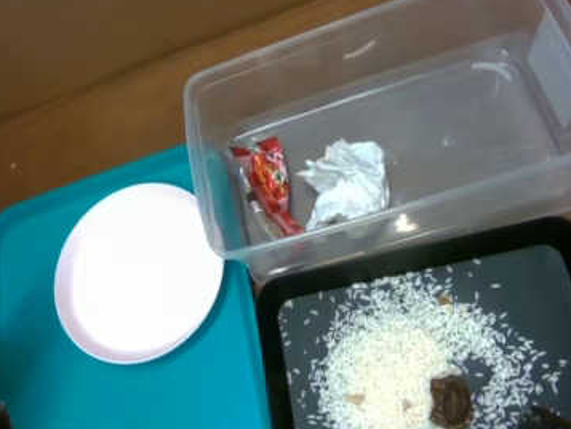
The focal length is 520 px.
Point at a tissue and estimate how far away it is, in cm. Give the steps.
Pixel: (346, 175)
Endpoints: (313, 187), (384, 174)
Apparent size = sqrt((384 - 313)^2 + (187 - 174)^2) = 72 px
Physical size ≈ 6.4 cm
Distance = focal length * physical size / apparent size = 520 * 6.4 / 72 = 46.2 cm
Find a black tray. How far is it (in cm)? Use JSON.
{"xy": [538, 255], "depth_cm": 43.2}
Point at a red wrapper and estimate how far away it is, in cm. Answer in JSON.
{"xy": [263, 164], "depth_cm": 51.5}
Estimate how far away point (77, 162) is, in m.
0.619
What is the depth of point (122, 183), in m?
0.580
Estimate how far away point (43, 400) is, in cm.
52.0
